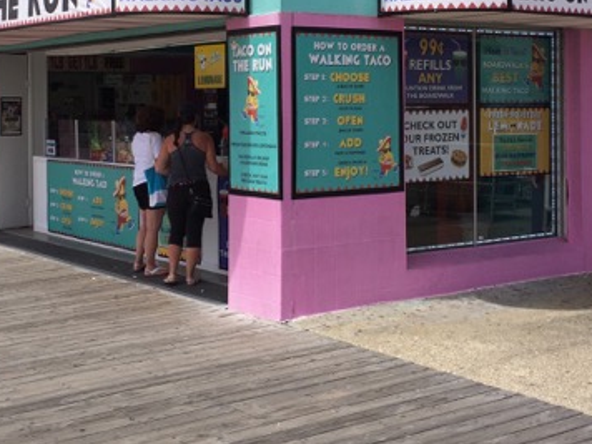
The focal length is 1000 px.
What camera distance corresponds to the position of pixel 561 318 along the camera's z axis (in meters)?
8.36

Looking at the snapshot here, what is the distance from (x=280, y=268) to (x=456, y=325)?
146 centimetres

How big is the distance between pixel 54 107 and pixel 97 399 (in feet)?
26.5

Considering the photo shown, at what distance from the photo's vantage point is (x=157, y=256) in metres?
10.8

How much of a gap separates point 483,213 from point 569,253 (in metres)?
1.03

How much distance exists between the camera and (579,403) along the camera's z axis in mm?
6145

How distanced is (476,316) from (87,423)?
12.5ft

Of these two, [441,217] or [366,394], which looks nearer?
[366,394]

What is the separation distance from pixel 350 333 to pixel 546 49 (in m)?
4.11

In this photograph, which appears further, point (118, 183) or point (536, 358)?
point (118, 183)

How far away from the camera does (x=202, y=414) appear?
5.84 metres

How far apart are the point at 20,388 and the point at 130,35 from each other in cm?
470

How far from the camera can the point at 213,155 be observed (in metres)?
9.29

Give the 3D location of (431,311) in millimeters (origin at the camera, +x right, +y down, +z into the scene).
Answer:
(1125, 741, 8534)

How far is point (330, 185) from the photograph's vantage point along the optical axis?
27.2 ft

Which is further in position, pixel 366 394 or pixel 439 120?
pixel 439 120

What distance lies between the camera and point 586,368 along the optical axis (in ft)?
22.6

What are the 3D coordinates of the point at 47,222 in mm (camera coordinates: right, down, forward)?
(-3222, 3, 12907)

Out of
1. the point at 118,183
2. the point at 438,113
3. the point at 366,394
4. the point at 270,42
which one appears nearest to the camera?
the point at 366,394

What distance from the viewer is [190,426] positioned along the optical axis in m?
5.64

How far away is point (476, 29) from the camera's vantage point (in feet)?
31.5

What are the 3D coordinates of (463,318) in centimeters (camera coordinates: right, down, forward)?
(135, 77, 831)

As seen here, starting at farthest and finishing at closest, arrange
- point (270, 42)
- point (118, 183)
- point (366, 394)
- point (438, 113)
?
point (118, 183)
point (438, 113)
point (270, 42)
point (366, 394)
